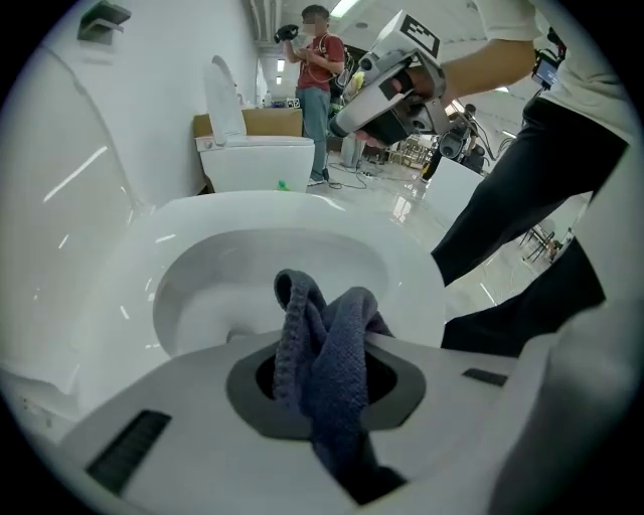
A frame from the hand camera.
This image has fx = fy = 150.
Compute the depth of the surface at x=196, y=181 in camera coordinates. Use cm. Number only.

87.5

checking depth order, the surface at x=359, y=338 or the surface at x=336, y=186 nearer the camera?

surface at x=359, y=338

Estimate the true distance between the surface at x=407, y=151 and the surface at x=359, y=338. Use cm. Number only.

430.7

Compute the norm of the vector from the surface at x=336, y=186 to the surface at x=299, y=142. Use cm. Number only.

79.5

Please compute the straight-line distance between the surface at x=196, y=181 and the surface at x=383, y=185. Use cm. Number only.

196.6

